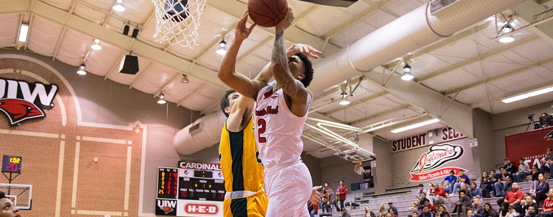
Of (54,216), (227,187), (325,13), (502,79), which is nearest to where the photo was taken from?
(227,187)

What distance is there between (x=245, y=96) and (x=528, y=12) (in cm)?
1114

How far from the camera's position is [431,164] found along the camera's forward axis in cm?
2364

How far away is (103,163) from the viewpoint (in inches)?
926

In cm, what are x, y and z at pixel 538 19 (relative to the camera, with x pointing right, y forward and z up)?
(631, 1348, 214)

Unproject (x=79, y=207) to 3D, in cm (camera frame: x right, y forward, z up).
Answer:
(-797, 2258, -400)

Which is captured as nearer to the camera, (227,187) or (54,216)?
(227,187)

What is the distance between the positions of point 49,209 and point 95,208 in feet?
5.88

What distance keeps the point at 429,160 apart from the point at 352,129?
3.80 metres

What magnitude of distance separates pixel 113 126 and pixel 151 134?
5.64 ft

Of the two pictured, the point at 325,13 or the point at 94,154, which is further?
the point at 94,154

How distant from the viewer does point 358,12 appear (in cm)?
1530

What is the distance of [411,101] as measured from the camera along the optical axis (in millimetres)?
19016

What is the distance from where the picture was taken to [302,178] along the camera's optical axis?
3791 millimetres

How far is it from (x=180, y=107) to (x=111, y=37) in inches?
306

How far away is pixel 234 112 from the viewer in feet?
16.0

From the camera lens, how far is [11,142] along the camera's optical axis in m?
22.0

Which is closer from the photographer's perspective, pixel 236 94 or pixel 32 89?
pixel 236 94

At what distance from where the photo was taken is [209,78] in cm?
2011

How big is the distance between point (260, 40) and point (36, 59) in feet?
35.8

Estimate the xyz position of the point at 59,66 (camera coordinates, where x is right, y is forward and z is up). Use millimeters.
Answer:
(-9081, 23422, 1762)

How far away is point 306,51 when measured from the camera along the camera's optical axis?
407 centimetres

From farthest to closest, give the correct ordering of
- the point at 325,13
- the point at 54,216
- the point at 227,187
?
the point at 54,216
the point at 325,13
the point at 227,187
